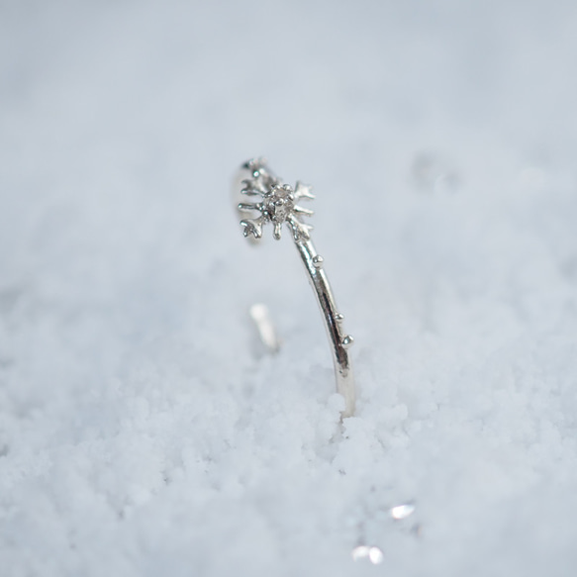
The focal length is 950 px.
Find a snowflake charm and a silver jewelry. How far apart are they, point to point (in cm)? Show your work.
Snowflake charm: at (274, 203), depth ≈ 5.9 cm
Silver jewelry: at (292, 214), depth ≈ 6.0 cm
Difference in the image plane ≈ 0.1 cm
Depth difference = 6.0 - 5.9 = 0.1 cm
Total distance = sqrt(difference in the image plane^2 + depth difference^2) = sqrt(0.1^2 + 0.1^2) = 0.1 cm
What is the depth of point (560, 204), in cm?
7.5
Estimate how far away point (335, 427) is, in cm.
5.8
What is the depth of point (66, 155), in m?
0.087
